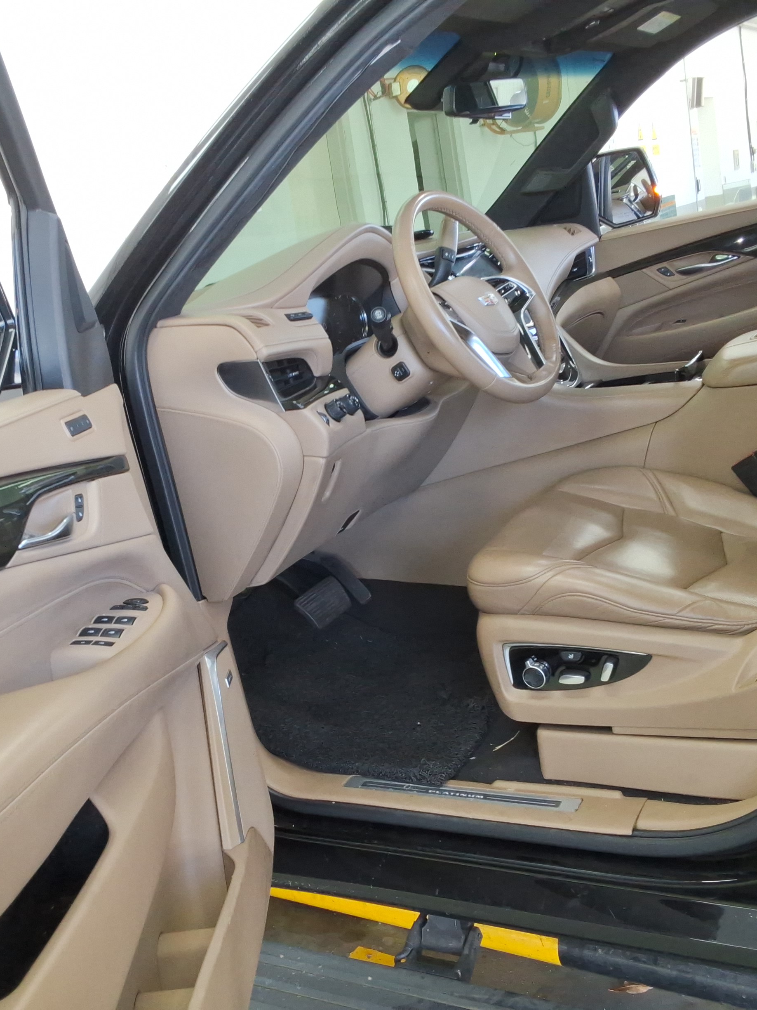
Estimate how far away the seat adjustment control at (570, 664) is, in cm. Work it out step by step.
Opposite edges: (505, 655), (647, 664)
Physical span: about 20.2 cm
Apparent span = sqrt((647 - 505)^2 + (664 - 655)^2) = 142 px
Focal length: about 1090 px
Depth = focal length * physical span / apparent span = 1090 * 20.2 / 142 = 155.1 cm
